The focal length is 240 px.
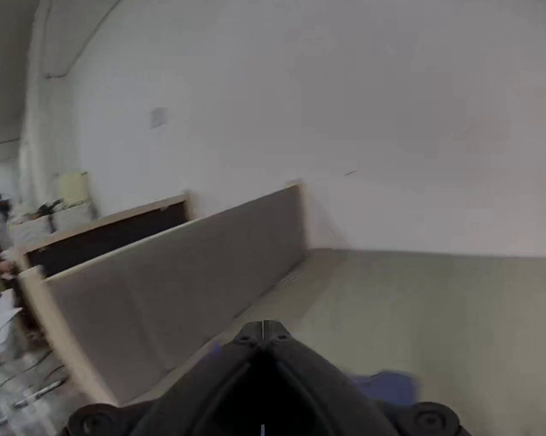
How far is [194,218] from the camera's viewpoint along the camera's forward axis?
1786mm

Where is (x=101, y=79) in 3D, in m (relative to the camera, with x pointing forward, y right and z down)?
(2.079, -1.973, -1.652)

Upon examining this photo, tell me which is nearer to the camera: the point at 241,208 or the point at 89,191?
the point at 241,208

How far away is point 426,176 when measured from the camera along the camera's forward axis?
3.104 ft

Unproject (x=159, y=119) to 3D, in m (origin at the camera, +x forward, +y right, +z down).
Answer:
(1.715, -0.895, -0.799)

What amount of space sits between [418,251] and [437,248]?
0.098 meters

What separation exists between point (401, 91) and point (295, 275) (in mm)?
946

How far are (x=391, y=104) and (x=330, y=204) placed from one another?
579 mm

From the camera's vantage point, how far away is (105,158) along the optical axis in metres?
2.412

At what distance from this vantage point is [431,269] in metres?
0.851

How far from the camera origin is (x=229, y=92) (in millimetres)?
1334

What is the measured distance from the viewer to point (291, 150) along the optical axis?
1.255m

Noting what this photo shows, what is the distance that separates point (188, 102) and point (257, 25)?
709 mm

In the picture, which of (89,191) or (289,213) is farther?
(89,191)

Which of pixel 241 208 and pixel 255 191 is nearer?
pixel 241 208

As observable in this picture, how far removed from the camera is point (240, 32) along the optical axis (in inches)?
45.97

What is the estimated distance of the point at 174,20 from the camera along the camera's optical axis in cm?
136.2

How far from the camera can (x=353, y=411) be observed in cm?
5.0

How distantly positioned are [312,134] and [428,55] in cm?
69.0

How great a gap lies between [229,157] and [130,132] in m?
1.272

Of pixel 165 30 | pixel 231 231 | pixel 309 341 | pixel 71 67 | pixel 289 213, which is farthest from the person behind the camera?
pixel 71 67

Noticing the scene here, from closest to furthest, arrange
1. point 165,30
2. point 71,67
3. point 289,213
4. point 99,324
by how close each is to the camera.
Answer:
point 99,324
point 289,213
point 165,30
point 71,67

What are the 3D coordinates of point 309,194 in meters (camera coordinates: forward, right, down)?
(1.277, 0.193, -0.124)
